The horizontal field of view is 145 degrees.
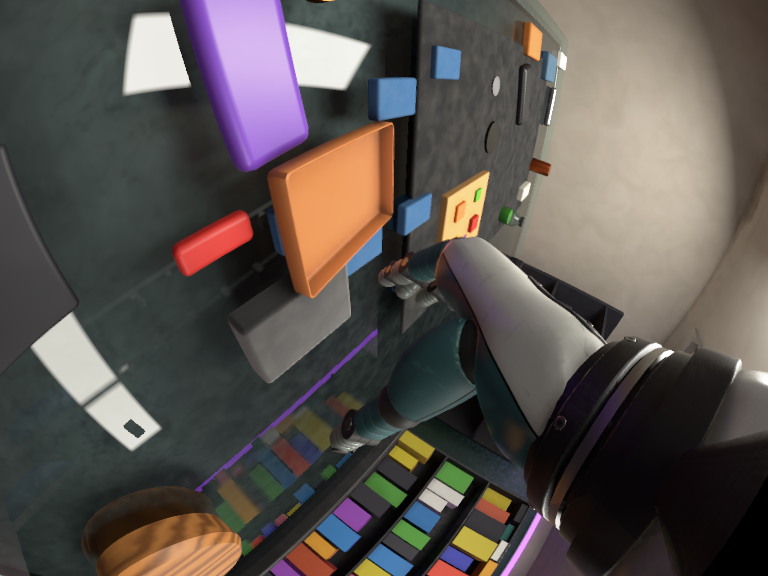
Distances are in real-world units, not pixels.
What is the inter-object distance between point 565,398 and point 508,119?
0.99m

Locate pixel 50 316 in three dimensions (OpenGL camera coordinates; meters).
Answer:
(-0.287, -0.025, -0.146)

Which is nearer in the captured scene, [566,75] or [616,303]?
[566,75]

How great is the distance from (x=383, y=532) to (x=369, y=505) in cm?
52.5

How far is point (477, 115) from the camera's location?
0.62 meters

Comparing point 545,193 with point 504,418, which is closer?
point 504,418

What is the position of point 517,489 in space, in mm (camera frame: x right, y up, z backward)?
(1813, -2736, -3217)

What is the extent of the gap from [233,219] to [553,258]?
381.1cm

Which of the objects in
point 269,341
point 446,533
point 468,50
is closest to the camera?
point 269,341

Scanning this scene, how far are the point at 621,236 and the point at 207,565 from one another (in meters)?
3.91

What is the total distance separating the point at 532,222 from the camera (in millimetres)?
3296

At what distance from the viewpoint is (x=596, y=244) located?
286.5cm

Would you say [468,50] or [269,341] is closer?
[269,341]

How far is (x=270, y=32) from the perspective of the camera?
0.19m

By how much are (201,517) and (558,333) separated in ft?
2.30

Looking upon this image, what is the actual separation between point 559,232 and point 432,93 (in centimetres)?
333.7

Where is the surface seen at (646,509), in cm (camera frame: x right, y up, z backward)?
(4.4, -3.7, -2.7)

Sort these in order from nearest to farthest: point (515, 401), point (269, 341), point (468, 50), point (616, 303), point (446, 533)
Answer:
1. point (515, 401)
2. point (269, 341)
3. point (468, 50)
4. point (446, 533)
5. point (616, 303)

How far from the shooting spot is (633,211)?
2.38 m

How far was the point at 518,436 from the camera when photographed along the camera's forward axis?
67 mm

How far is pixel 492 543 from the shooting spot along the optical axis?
2.10 meters

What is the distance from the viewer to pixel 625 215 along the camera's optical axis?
2463mm

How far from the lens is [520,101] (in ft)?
2.60
